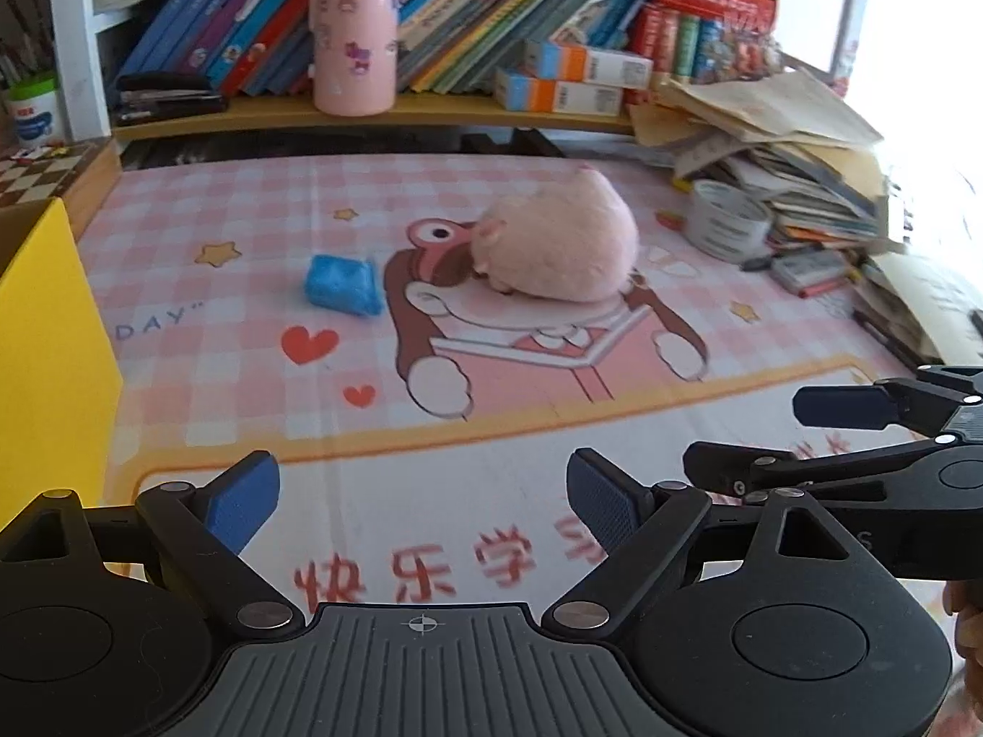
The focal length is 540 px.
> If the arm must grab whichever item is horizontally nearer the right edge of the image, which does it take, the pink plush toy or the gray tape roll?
The gray tape roll
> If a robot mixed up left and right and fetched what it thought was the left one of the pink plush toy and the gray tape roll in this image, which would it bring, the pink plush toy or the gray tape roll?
The gray tape roll
